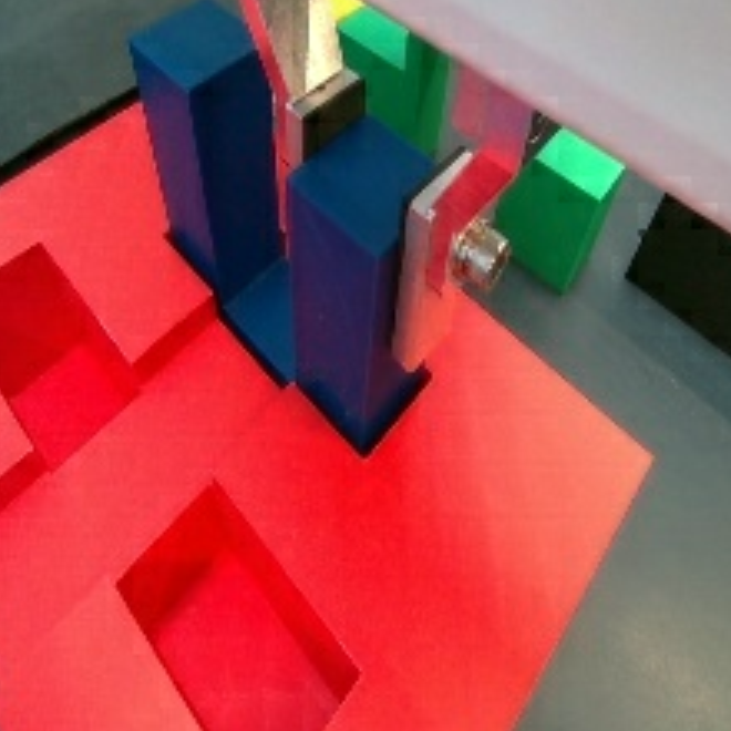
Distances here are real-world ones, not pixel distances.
Q1. Next, the distance between the spot at (4, 533) and the spot at (260, 536).
A1. 7.8 centimeters.

Q2. Is the spot at (4, 533) at less than 20 centimeters from the camera?
A2. Yes.

Q3. Would you say the spot at (520, 41) or the spot at (397, 496) is farther from the camera?
A3. The spot at (397, 496).

Q4. Report the depth value at the spot at (260, 536).
A4. 14.3 centimeters.

